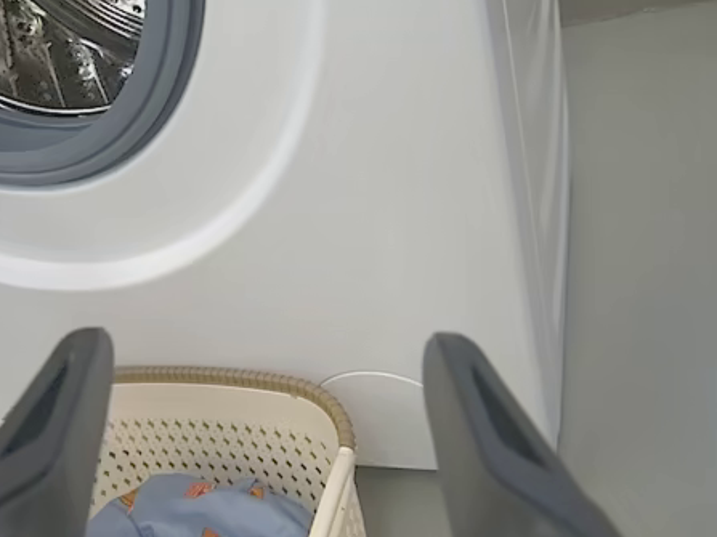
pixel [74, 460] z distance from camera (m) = 0.08
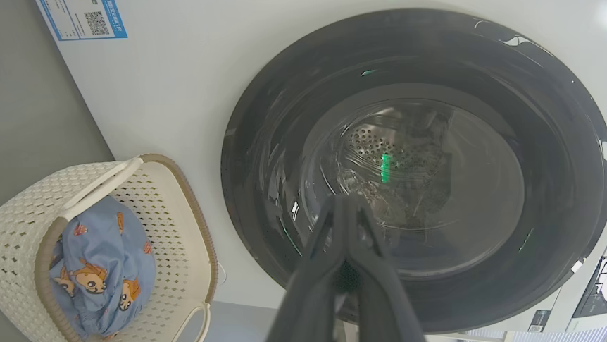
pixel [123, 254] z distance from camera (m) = 0.49
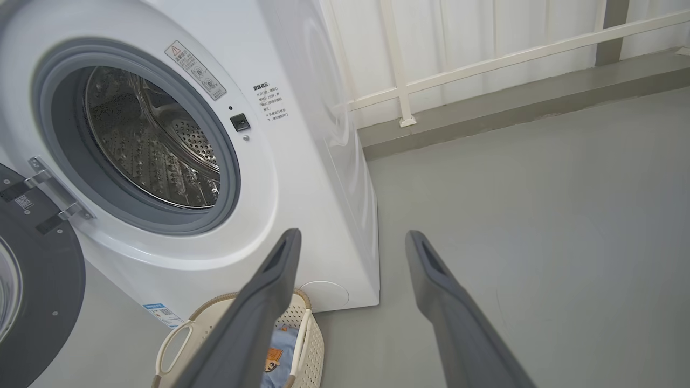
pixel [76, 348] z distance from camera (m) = 0.74
